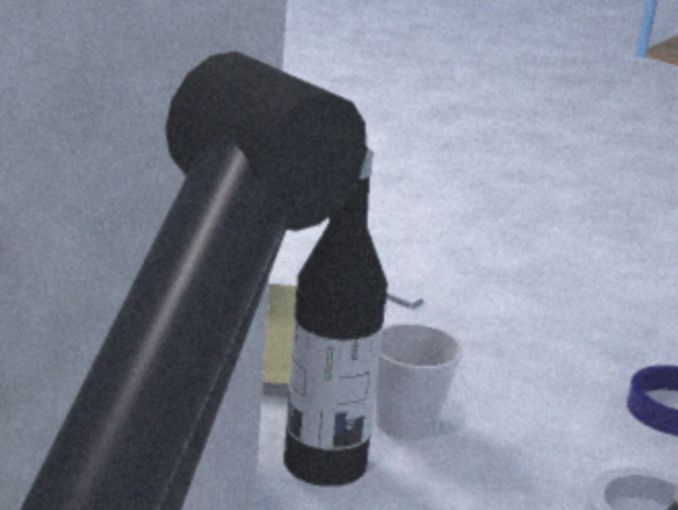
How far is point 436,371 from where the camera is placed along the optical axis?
1.204 meters

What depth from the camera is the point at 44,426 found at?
3.385 ft

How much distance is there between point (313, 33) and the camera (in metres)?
2.385

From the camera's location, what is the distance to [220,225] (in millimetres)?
597

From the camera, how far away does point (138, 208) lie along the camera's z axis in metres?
0.949

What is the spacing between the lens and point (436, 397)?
122.5 cm

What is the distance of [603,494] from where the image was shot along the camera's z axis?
3.787ft
